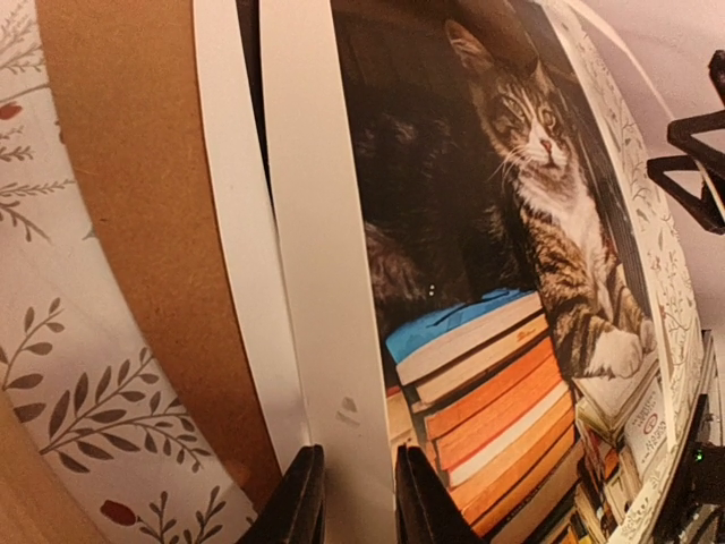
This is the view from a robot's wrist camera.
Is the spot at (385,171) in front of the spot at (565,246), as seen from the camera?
yes
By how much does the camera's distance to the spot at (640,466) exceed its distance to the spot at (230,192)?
That's about 9.7 centimetres.
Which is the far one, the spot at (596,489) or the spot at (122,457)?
The spot at (596,489) is more distant.
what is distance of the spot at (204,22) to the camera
About 10.6 centimetres from the camera.
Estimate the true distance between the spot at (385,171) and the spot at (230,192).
About 5.3 centimetres.
